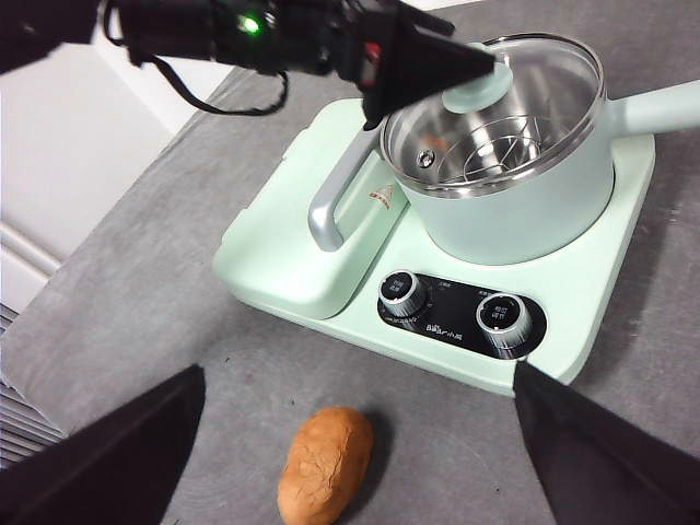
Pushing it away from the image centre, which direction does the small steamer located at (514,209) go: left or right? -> Right
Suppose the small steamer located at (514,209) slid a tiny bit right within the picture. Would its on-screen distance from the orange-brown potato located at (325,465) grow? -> Yes
